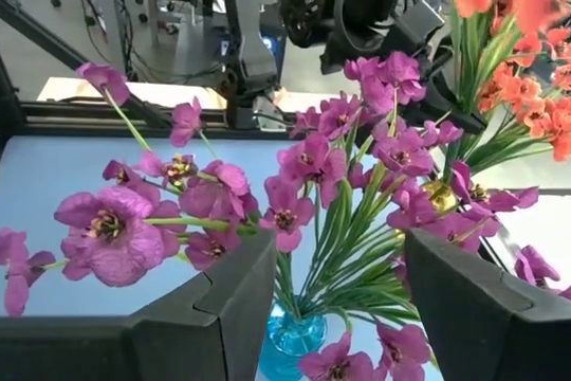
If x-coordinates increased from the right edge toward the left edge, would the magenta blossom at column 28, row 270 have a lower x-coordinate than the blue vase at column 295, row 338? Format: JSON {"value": "no"}
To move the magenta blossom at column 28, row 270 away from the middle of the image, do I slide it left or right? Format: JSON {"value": "left"}
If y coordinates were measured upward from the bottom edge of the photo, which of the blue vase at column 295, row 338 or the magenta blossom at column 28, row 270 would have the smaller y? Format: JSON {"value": "the blue vase"}
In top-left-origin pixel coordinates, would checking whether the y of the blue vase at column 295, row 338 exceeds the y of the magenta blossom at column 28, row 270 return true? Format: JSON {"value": "yes"}
